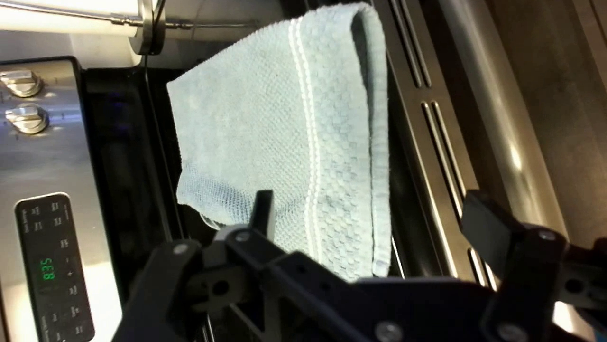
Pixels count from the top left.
Input: In three-dimensional space, how far apart are point column 289, row 326 and point column 349, row 274?
Output: 169 millimeters
Input: distance camera point column 289, row 326
Output: 103 millimeters
Input: In this picture, how far from the camera is point column 284, row 328?
Output: 101 millimeters
Input: Could you estimate how far point column 52, row 139 is from the camera?
Output: 595 millimeters
Input: Tell me the distance from the viewpoint to point column 374, row 121.
Output: 229 millimeters
Input: Between point column 22, row 87 and point column 151, row 260, which is further from where the shot was taken?
Output: point column 22, row 87
Input: What's the distance from my viewpoint to point column 349, row 274?
Output: 264 millimeters
